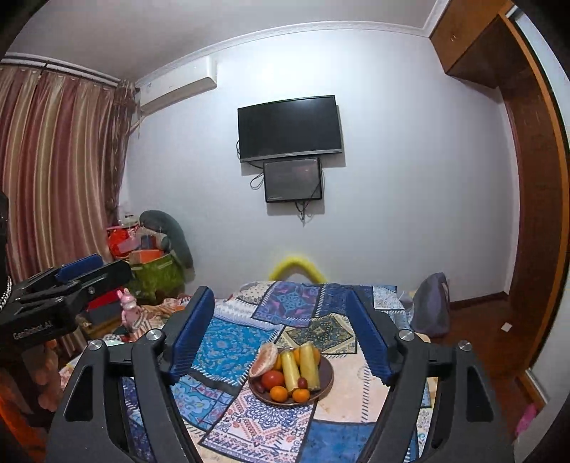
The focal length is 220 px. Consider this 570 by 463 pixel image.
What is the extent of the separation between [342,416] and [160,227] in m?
1.78

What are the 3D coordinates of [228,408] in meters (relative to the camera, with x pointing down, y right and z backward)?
(0.353, -0.102, -0.343)

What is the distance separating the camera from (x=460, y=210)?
4.124ft

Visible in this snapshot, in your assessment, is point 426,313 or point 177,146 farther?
point 177,146

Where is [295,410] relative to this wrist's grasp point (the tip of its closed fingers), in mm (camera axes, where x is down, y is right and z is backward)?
(308, 32, -205)

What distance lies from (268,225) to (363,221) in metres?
0.69

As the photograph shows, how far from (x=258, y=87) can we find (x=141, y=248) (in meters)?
1.57

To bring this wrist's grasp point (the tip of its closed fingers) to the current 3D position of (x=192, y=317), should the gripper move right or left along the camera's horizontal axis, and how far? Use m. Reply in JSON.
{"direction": "left", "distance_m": 0.044}

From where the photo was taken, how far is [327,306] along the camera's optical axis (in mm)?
749

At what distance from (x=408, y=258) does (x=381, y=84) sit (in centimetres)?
133.6

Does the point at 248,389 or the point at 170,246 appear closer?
the point at 248,389

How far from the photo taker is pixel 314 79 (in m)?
1.35

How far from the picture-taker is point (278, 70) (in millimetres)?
1386

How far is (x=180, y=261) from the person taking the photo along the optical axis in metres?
1.72

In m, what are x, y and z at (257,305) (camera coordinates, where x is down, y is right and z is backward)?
(0.253, -0.077, -0.775)

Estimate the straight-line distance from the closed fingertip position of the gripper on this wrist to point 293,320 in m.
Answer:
0.63

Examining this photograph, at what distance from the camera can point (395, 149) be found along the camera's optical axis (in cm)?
131.6

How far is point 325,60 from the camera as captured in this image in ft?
4.23

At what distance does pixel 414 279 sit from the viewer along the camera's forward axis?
1.44 meters

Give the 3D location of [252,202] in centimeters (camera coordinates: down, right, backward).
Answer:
(-24.9, -18.9, -162.0)

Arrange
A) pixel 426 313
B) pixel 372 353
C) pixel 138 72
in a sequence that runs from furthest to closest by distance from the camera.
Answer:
pixel 138 72
pixel 426 313
pixel 372 353

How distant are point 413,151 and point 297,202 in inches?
37.45

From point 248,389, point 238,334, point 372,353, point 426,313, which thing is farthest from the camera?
point 426,313

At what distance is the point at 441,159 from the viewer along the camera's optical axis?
1234mm

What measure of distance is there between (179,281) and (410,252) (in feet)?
6.17

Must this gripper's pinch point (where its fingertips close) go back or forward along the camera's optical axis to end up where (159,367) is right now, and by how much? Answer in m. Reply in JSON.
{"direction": "back", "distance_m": 0.060}

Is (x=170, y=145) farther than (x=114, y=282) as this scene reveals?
Yes
